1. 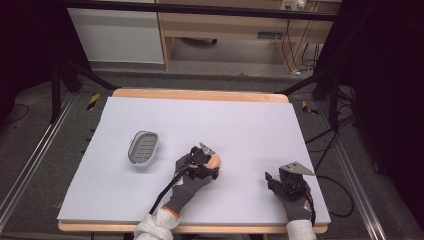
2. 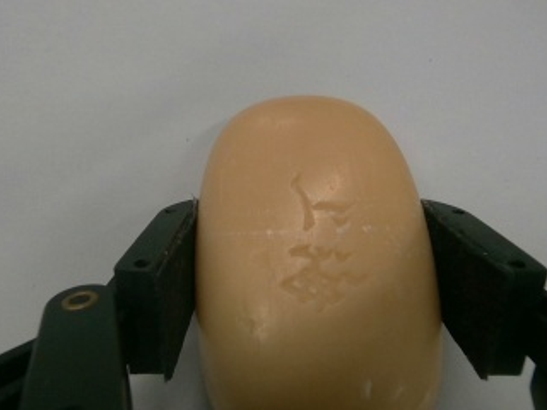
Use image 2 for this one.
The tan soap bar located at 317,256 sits seventy-two millimetres from the camera.
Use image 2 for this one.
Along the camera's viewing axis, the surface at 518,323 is sixty-five millimetres out.
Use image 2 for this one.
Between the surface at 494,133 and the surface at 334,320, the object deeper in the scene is the surface at 494,133.
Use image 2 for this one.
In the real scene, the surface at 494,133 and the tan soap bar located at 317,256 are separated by eighty-nine millimetres, point to point.
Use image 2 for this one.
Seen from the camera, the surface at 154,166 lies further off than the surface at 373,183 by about thirty-eight millimetres.
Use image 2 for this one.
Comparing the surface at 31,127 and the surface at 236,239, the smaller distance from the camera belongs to the surface at 236,239.
